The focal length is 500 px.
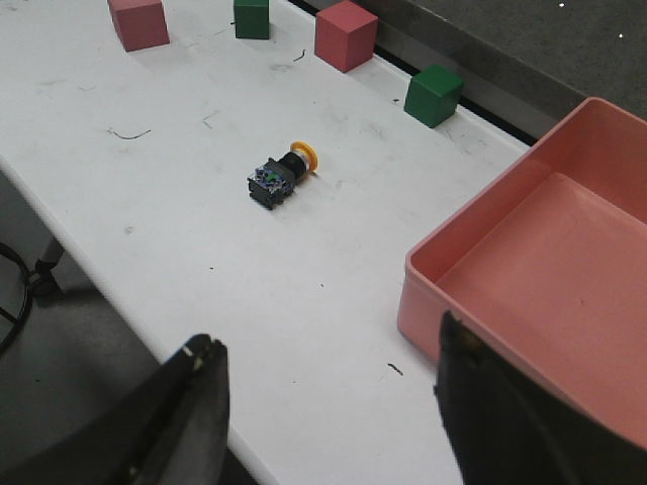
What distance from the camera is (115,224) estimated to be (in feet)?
1.644

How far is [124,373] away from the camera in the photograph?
3.868 feet

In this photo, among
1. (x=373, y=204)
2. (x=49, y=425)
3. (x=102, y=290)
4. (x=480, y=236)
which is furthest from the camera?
(x=49, y=425)

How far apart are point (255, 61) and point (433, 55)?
23.9 centimetres

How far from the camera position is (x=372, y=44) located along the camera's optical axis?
0.687 meters

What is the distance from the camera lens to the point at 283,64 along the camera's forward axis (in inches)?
27.02

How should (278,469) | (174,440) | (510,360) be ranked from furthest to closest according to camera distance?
(278,469)
(510,360)
(174,440)

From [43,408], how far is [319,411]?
97.7 centimetres

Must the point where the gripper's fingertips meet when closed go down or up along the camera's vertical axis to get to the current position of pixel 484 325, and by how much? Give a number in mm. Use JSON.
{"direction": "down", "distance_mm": 34}

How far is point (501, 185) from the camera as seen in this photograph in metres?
0.447

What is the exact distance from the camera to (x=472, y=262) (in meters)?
0.496

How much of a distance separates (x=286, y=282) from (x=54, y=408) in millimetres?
923

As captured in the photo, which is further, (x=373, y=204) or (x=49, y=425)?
(x=49, y=425)

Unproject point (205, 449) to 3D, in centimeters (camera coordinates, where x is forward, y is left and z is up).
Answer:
(9.9, 2.3, -4.3)

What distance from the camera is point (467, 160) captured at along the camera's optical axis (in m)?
0.592

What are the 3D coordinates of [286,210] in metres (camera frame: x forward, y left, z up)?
(0.530, 0.036, 0.021)

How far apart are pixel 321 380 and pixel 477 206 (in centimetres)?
19.9

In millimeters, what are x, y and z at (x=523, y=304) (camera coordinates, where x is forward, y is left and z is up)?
(471, -191, -70)

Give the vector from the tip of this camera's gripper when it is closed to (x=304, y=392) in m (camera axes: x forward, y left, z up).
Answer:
(0.295, 0.016, -0.102)

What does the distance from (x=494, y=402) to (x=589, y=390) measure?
1.348 feet

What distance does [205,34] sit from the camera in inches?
28.16

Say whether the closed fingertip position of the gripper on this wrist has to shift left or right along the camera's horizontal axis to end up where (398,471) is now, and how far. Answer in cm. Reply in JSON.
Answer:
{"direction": "right", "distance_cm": 5.7}

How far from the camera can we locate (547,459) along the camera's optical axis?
6.5 cm

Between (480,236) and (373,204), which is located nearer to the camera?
(480,236)

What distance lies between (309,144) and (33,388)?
3.161ft

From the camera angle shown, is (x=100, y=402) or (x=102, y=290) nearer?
(x=102, y=290)

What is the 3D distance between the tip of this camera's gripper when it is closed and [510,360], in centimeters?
26.4
